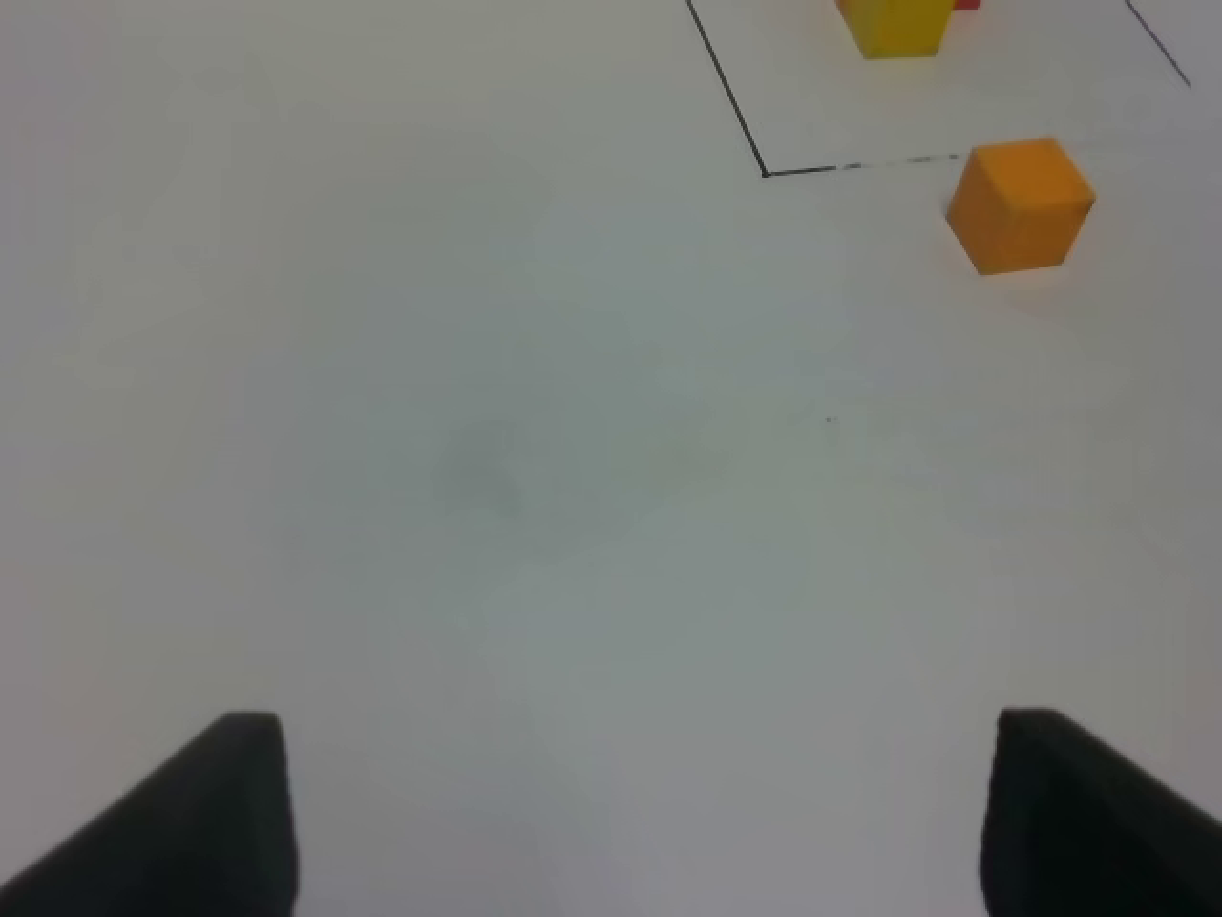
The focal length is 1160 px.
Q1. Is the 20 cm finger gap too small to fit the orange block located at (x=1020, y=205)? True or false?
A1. false

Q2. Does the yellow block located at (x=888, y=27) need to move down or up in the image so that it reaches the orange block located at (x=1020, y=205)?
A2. down

